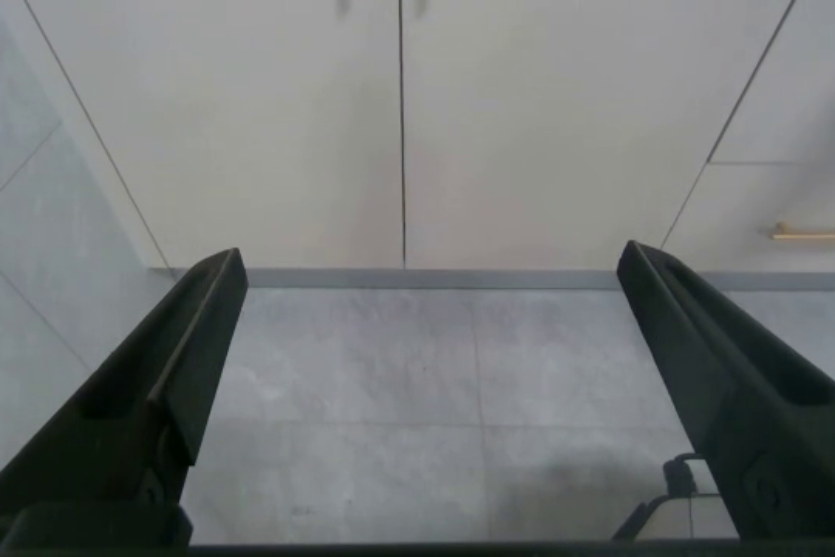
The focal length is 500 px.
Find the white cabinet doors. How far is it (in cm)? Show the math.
Position in the image: (291, 126)
Edges: (92, 133), (399, 133)
Apparent span = 399 - 92 = 307 px
Actual span ≈ 43.0 cm
Depth = focal length × actual span / apparent span = 500 × 43.0 / 307 = 70.0 cm
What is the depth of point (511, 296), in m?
1.003
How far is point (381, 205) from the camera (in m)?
0.790
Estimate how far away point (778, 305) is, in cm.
97.0
